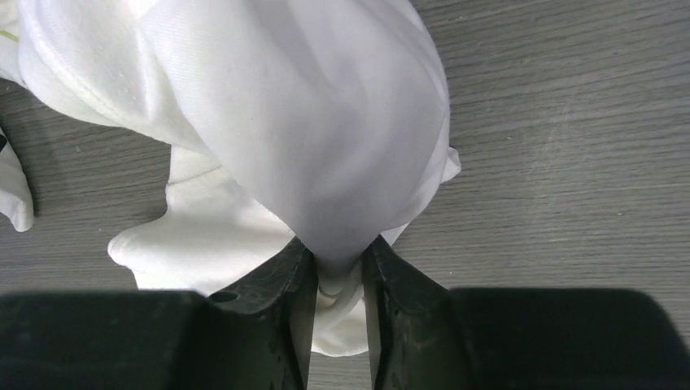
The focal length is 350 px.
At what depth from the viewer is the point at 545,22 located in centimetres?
13.1

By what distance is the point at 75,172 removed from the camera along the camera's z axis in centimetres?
21.1

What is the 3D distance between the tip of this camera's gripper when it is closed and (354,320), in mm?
56

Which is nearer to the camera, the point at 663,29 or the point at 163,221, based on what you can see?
the point at 663,29

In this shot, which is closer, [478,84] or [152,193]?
[478,84]

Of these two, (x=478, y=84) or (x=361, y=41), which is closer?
(x=361, y=41)

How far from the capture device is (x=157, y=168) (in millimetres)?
195

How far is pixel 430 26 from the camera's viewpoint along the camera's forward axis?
14.0 cm

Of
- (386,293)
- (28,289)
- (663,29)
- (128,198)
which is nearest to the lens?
(386,293)

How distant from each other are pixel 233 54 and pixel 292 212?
0.05 m

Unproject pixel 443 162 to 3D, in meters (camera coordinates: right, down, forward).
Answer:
(0.036, -0.013, 0.133)

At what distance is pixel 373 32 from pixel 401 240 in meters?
0.10

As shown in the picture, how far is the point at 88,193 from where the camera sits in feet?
0.70

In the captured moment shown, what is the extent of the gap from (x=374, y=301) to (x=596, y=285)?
120 mm

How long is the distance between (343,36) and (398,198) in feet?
0.19

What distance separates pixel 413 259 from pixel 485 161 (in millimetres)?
58

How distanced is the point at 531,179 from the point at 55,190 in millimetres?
272

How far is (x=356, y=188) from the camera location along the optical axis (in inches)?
4.50

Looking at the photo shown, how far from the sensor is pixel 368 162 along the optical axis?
114 millimetres

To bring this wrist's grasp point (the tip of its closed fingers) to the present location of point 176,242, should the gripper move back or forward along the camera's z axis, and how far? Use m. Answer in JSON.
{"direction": "forward", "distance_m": 0.037}

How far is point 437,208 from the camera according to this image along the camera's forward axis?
0.535 feet

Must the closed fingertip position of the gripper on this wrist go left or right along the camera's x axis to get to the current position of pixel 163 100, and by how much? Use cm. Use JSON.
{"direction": "left", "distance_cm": 5.6}

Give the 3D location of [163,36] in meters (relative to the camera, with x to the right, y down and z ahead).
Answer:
(-0.054, -0.047, 0.103)

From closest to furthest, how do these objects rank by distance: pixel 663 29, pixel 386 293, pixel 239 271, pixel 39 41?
pixel 386 293 < pixel 39 41 < pixel 663 29 < pixel 239 271

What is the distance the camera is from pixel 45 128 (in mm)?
206

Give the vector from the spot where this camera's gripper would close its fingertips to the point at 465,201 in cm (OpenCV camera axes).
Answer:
(5.6, -1.4, 1.0)

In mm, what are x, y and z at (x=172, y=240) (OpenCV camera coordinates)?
(-93, 24, 188)
